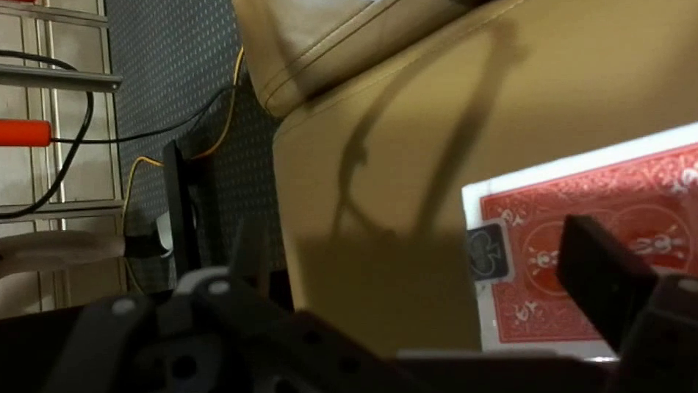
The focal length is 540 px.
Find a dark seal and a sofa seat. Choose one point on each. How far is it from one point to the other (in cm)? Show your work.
Dark seal: at (488, 252), depth ~ 19.9 cm
Sofa seat: at (592, 73), depth ~ 21.9 cm
Gap in the image plane ~ 8.5 cm
Depth gap = 21.9 - 19.9 = 2.0 cm
Total distance = sqrt(gap in the image plane**2 + depth gap**2) = sqrt(8.5**2 + 2.0**2) = 8.7 cm
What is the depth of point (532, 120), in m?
0.238
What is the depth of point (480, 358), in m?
0.097
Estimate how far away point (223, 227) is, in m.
1.335
